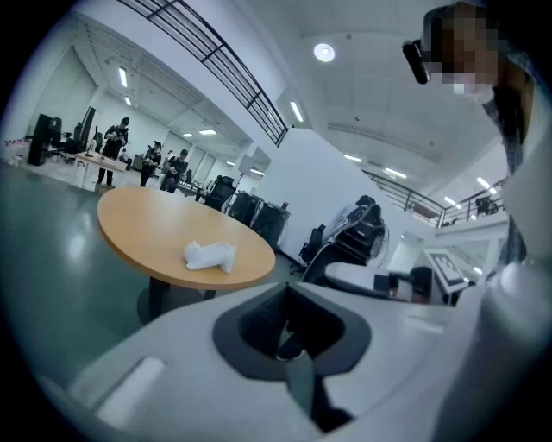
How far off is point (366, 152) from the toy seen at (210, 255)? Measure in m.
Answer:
Straight line: 6.50 m.
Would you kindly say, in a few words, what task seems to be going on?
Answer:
Possibly handling a small white object
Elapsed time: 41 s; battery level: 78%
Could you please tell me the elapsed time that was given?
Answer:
The elapsed time given is 41 s.
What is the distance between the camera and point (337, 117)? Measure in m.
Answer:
3.79 m, roughly.
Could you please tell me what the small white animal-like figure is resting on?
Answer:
The small white figure is on a round wooden-topped table.
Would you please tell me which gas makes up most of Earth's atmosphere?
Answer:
Nitrogen makes up most of Earth's atmosphere.
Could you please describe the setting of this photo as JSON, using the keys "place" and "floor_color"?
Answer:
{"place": "large indoor workspace", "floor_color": "green-grey"}
